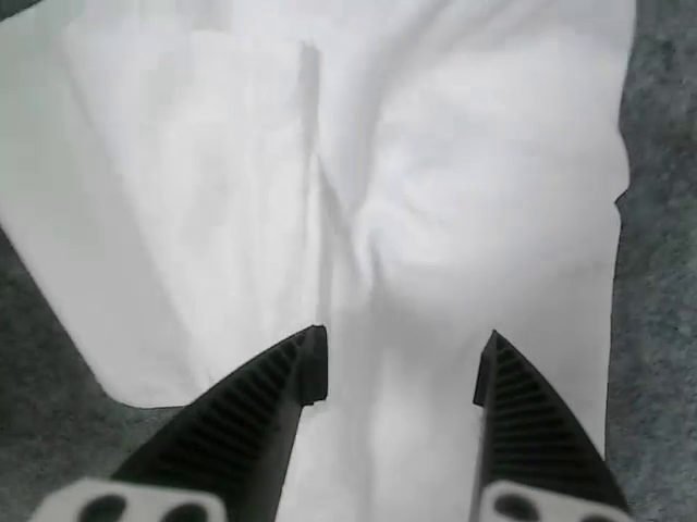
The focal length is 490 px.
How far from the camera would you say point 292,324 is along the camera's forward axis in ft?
0.548

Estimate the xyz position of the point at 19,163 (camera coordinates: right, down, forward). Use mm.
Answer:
(-100, -29, 144)

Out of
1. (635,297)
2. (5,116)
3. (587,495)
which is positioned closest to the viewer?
(587,495)

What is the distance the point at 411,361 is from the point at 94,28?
14.0 centimetres

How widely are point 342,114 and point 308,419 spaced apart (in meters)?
0.111

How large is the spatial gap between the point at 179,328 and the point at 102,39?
0.296ft

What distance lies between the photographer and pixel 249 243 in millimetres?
156

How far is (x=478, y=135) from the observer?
0.474 ft

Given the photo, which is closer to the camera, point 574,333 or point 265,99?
point 265,99

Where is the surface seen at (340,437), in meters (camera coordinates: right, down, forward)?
(-0.007, 0.067, 0.188)

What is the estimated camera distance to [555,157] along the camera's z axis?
0.148 m

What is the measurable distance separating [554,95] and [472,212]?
4.0cm

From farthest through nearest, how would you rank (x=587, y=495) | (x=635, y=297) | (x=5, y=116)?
(x=635, y=297) → (x=5, y=116) → (x=587, y=495)

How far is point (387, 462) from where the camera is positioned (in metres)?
0.193

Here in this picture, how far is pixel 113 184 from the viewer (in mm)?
148

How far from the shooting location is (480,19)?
5.22 inches

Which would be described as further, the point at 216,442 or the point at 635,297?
the point at 635,297

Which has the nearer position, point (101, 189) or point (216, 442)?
point (216, 442)

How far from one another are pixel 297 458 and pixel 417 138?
0.423 feet

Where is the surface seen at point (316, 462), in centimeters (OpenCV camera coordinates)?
(-1.7, 7.9, 19.3)

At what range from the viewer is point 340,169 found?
0.147 m

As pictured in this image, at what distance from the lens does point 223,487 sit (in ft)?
0.262

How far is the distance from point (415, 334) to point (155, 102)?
10.9 centimetres
